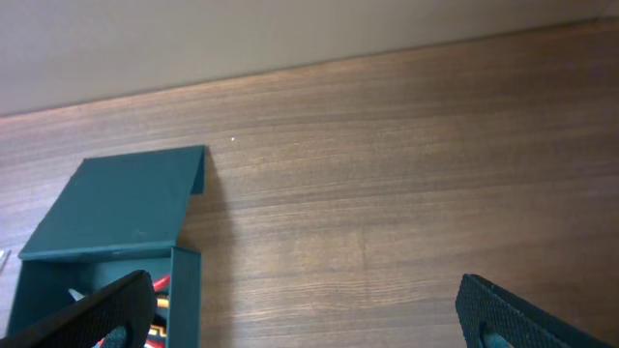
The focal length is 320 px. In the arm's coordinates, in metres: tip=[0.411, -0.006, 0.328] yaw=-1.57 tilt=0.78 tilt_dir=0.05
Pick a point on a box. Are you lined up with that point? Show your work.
Box: at (106, 232)
Spot straight below the gripper: (321, 289)
Error right in the image ≈ -0.266 m
Error up in the image ≈ 0.064 m
Image right, in the arm's axes = (cos(yaw), sin(yaw)) = (cos(-1.57), sin(-1.57)) = (0.001, -1.000)
Image up, in the arm's axes = (-sin(yaw), cos(yaw)) = (1.000, 0.001)
Move = error right × image right + error up × image up = -0.266 × (0.001, -1.000) + 0.064 × (1.000, 0.001) = (0.064, 0.266) m
New position = tip + move = (0.411, -0.006) + (0.064, 0.266) = (0.475, 0.260) m
Distance to move = √(0.064² + 0.266²) = 0.274 m
Lined up (within 0.02 m)? 0.274 ≥ 0.02, so no
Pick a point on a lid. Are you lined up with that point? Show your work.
Lid: at (117, 212)
Spot straight below the gripper: (321, 289)
Error right in the image ≈ -0.267 m
Error up in the image ≈ 0.093 m
Image right, in the arm's axes = (cos(yaw), sin(yaw)) = (cos(-1.57), sin(-1.57)) = (0.001, -1.000)
Image up, in the arm's axes = (-sin(yaw), cos(yaw)) = (1.000, 0.001)
Move = error right × image right + error up × image up = -0.267 × (0.001, -1.000) + 0.093 × (1.000, 0.001) = (0.093, 0.267) m
New position = tip + move = (0.411, -0.006) + (0.093, 0.267) = (0.504, 0.261) m
Distance to move = √(0.093² + 0.267²) = 0.283 m
Lined up (within 0.02 m)? 0.283 ≥ 0.02, so no
